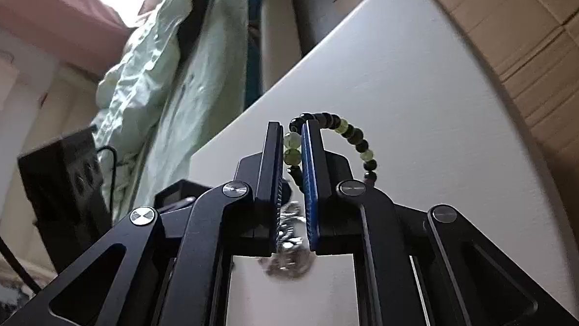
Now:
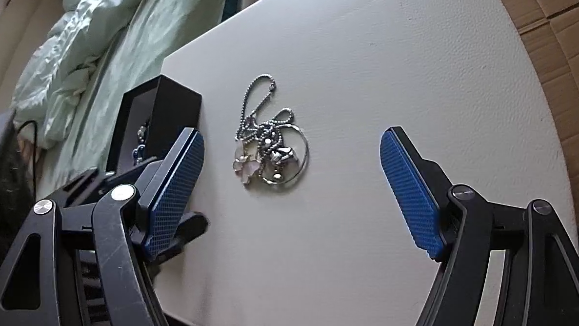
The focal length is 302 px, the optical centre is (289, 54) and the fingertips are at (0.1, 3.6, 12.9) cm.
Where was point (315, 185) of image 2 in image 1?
[322, 270]
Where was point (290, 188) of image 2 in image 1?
[304, 273]
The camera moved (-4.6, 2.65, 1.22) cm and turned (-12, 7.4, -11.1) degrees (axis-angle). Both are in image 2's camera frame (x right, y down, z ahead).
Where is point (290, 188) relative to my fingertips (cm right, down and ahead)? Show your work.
Same point in image 1: (304, 273)
Lens distortion: too large to triangulate
Estimated depth: about 20.7 cm
Right of the camera: about 0.1 cm
Down from the camera: about 9.8 cm
Offset = (right, down, depth) - fingertips = (0.1, 9.8, 20.7) - (0.1, 3.6, 12.9) = (0.0, 6.2, 7.8) cm
If I closed now, would that point be between the fingertips? no
